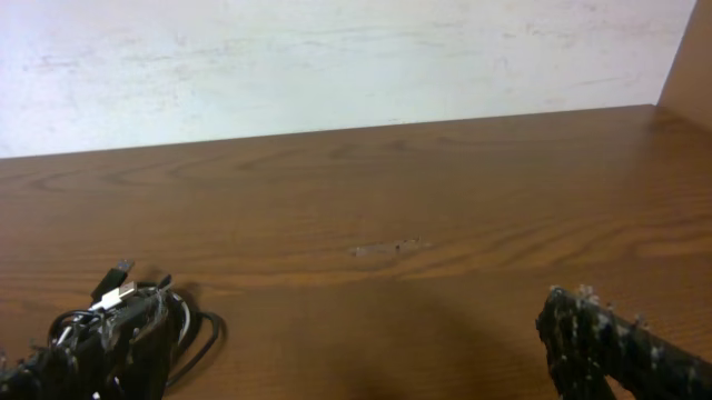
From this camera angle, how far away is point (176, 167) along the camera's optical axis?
1.771ft

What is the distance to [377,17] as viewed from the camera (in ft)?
1.72

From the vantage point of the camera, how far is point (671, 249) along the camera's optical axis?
333mm

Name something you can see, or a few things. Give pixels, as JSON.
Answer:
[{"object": "cables", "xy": [112, 298]}, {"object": "wood-coloured panel", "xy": [695, 56]}]

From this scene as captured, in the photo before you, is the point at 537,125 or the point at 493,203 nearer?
the point at 493,203

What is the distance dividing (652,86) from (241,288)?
0.72m

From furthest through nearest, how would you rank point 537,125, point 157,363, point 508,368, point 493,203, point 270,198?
1. point 537,125
2. point 270,198
3. point 493,203
4. point 508,368
5. point 157,363

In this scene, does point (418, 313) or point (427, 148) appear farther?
point (427, 148)

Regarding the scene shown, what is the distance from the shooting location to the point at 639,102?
2.021ft

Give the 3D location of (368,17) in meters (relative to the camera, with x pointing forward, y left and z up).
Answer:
(0.524, -0.024, 0.264)

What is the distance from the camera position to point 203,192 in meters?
0.47

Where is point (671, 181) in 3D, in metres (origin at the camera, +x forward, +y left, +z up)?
(0.425, -0.380, 0.020)

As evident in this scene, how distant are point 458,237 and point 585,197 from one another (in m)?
0.17

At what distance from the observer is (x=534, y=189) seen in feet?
1.41

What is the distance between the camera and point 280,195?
0.46 m

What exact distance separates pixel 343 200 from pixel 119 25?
0.42 metres

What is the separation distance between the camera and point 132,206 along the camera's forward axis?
45.7cm

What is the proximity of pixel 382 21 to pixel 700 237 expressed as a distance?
0.45 metres
